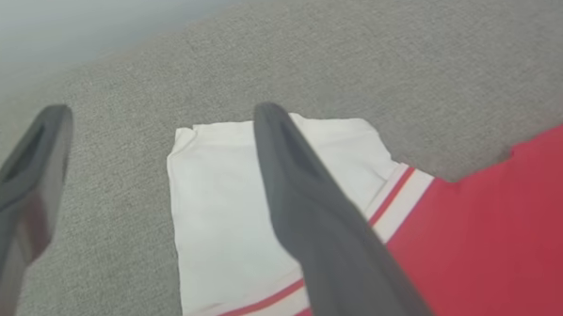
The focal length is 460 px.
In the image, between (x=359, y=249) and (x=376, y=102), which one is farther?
(x=376, y=102)

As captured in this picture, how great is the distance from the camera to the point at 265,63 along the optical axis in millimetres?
359

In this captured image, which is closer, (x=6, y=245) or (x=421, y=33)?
(x=6, y=245)

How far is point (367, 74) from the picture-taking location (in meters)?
0.355

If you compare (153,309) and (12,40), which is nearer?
(153,309)

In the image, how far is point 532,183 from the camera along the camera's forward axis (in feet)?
1.032

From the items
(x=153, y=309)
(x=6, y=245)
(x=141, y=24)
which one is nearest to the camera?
(x=6, y=245)

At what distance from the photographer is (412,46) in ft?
1.224

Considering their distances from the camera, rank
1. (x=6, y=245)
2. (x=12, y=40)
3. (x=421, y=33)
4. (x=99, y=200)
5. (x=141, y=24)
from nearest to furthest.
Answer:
1. (x=6, y=245)
2. (x=99, y=200)
3. (x=421, y=33)
4. (x=12, y=40)
5. (x=141, y=24)

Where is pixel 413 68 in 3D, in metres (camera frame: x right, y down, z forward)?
(0.097, -0.068, 0.361)

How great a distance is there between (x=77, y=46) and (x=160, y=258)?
32.0cm

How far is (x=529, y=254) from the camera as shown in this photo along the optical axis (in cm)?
29.4

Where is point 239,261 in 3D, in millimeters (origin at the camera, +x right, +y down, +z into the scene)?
(-25, 59, 277)

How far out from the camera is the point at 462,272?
0.285 meters

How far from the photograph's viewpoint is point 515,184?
0.313 meters

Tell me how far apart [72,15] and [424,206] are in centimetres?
38.0

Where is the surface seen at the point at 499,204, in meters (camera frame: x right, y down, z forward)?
(0.125, 0.025, 0.306)

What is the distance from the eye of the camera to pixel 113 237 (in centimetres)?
27.7

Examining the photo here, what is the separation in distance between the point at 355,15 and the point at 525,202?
0.609ft

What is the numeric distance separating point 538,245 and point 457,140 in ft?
0.244

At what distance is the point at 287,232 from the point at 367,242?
0.054 ft

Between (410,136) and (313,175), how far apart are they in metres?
0.254

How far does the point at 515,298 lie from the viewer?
282mm
